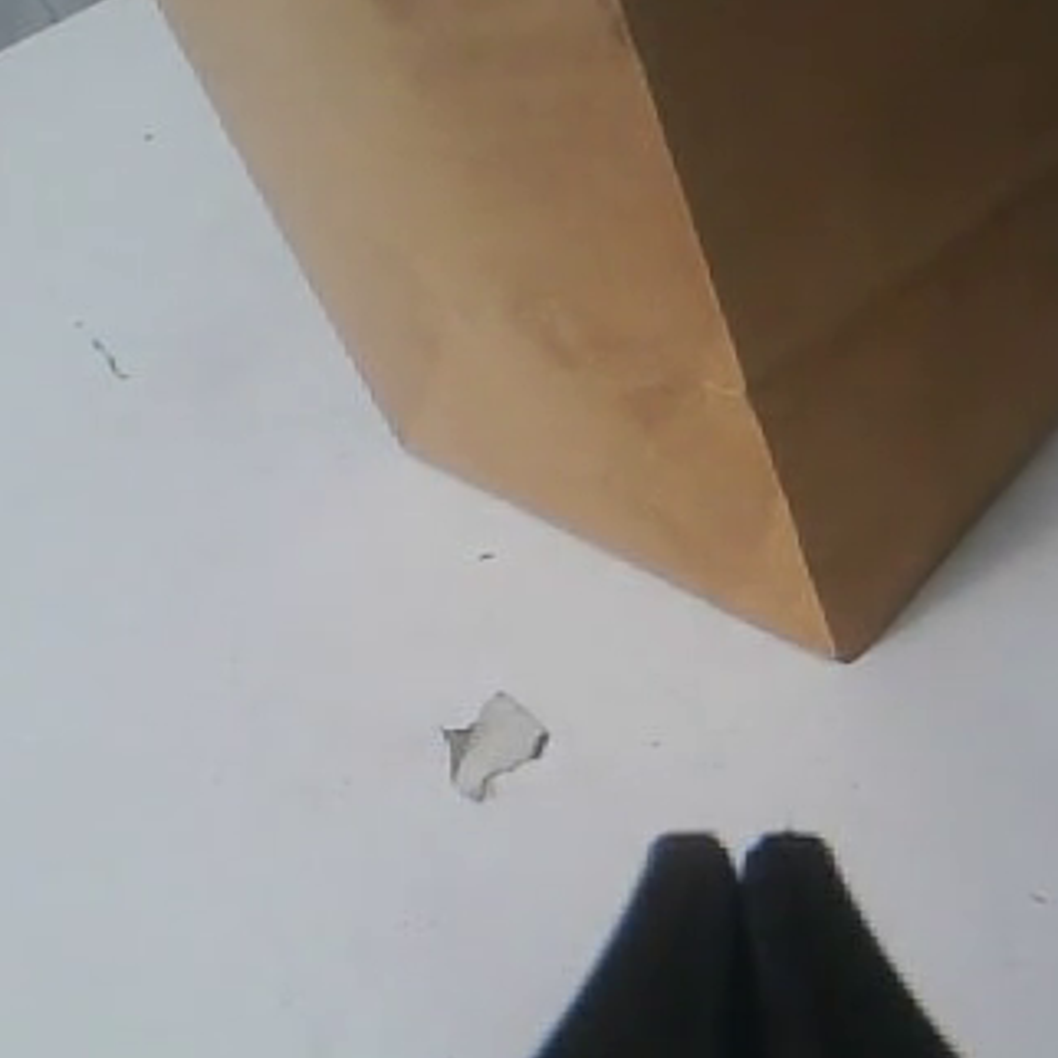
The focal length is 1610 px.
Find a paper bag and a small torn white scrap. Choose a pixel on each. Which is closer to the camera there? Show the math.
Paper bag: at (731, 165), depth ≈ 23.8 cm
Small torn white scrap: at (504, 740), depth ≈ 32.5 cm
Depths: 23.8 < 32.5
Closer to the camera: paper bag
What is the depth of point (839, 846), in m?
0.28
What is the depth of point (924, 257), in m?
0.28
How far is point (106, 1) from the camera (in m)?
0.69
